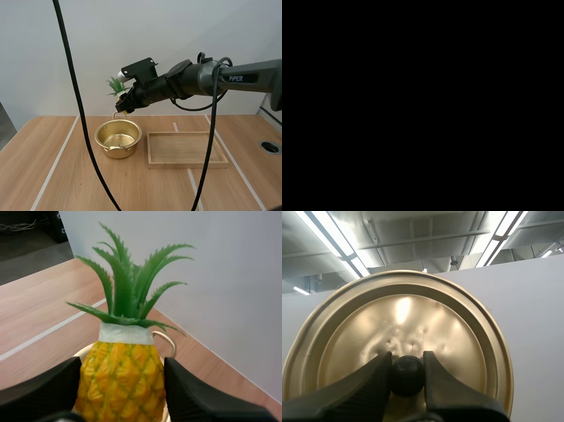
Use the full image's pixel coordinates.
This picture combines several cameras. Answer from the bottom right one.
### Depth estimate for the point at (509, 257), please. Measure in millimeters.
~2119 millimeters.

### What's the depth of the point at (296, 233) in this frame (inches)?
~44.8 inches.

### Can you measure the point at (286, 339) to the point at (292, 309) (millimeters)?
~75 millimeters.

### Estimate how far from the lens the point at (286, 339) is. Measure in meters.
~0.397 meters.

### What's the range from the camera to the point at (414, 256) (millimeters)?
~1423 millimeters.

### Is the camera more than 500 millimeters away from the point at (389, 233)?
Yes.

